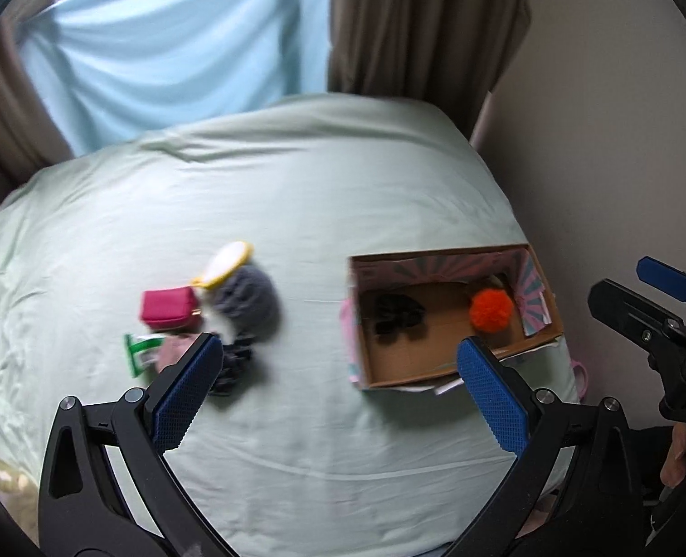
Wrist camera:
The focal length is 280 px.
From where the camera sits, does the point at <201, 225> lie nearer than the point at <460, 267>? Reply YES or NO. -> NO.
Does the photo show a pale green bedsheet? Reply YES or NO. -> YES.
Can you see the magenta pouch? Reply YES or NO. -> YES.
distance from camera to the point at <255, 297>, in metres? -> About 0.400 m.
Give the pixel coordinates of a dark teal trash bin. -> The camera can't see the dark teal trash bin from here.
